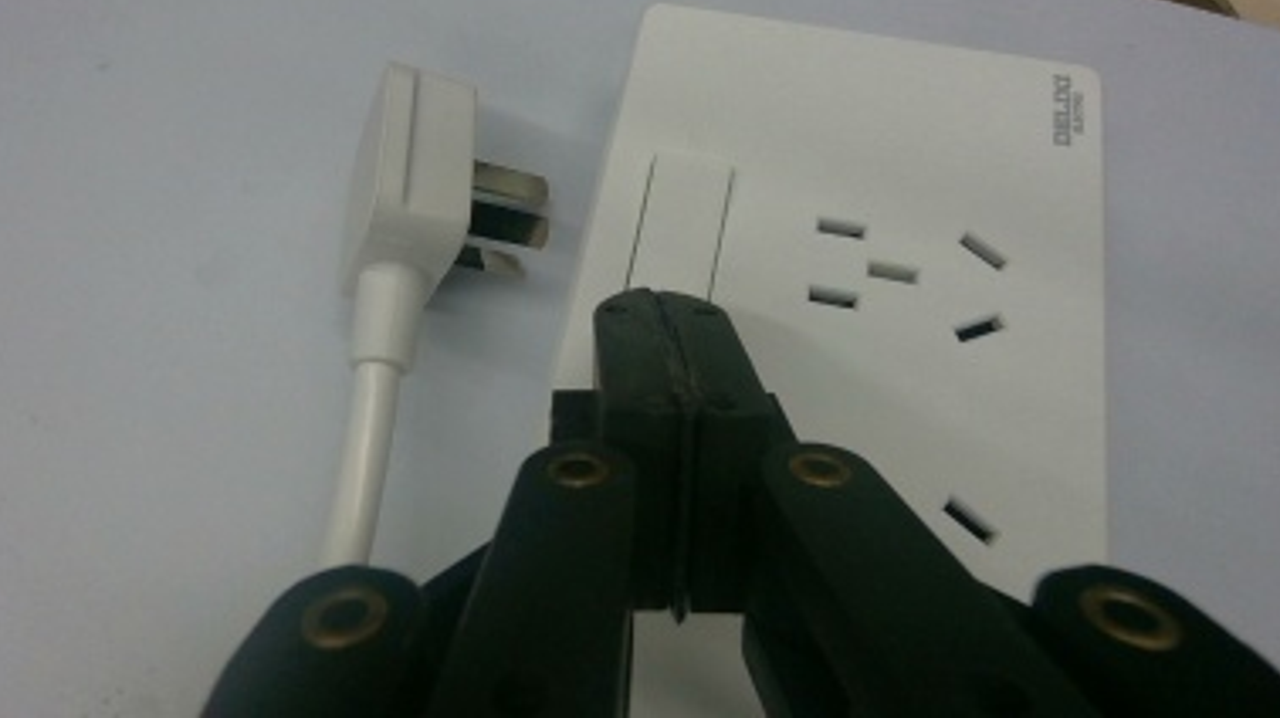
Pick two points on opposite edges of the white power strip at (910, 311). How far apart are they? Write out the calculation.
Physical size ≈ 8.5 cm
Edge pixels: (583, 262), (1103, 340)
Apparent size = √((1103 - 583)² + (340 - 262)²) = 526 px
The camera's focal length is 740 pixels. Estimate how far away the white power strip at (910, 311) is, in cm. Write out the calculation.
Distance from the camera = focal length × physical size / apparent size = 740 × 8.5 / 526 = 12.0 cm
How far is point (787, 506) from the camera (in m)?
0.067
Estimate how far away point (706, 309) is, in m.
0.097
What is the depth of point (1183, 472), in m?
0.130
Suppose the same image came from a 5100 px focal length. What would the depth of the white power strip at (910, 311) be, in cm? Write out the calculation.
Distance from the camera = focal length × physical size / apparent size = 5100 × 8.5 / 526 = 82.4 cm
